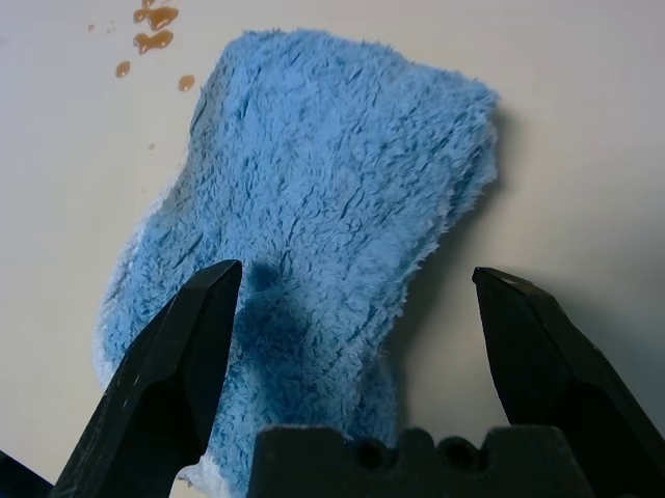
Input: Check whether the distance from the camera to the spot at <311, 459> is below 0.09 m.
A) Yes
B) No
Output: A
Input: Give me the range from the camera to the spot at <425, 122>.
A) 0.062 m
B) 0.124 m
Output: B
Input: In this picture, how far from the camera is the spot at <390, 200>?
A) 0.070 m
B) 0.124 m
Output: B
